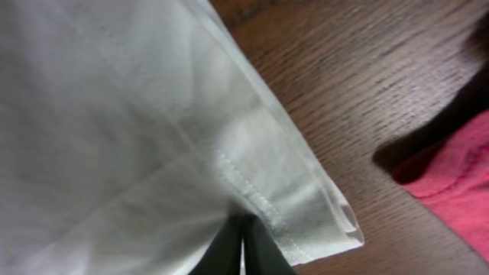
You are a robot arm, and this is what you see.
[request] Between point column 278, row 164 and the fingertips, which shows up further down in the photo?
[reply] The fingertips
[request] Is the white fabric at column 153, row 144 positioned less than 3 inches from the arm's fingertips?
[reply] Yes
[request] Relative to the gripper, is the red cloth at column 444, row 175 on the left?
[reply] No
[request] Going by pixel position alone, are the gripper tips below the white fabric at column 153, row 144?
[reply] Yes
